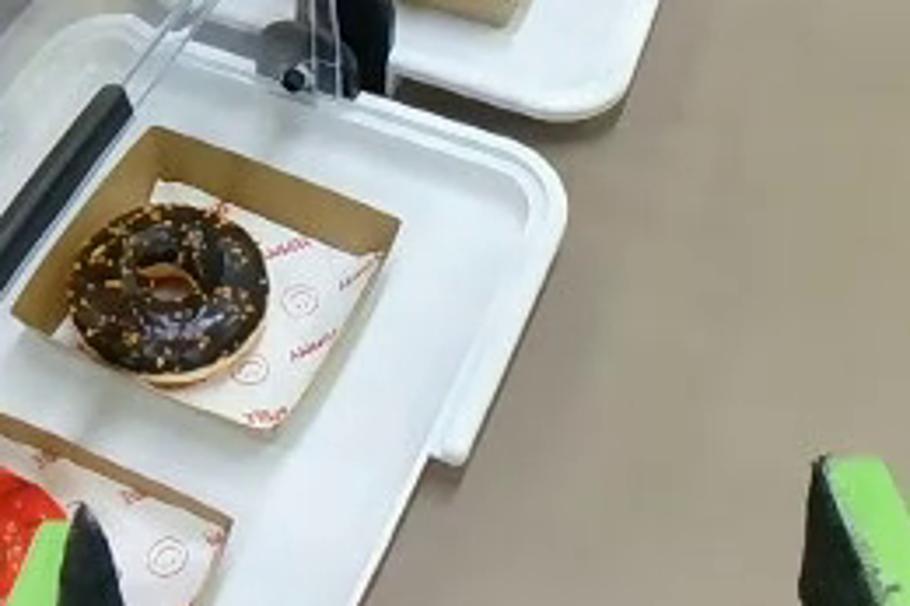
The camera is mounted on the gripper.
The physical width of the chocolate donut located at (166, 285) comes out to 9 cm.
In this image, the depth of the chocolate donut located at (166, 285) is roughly 58 cm.
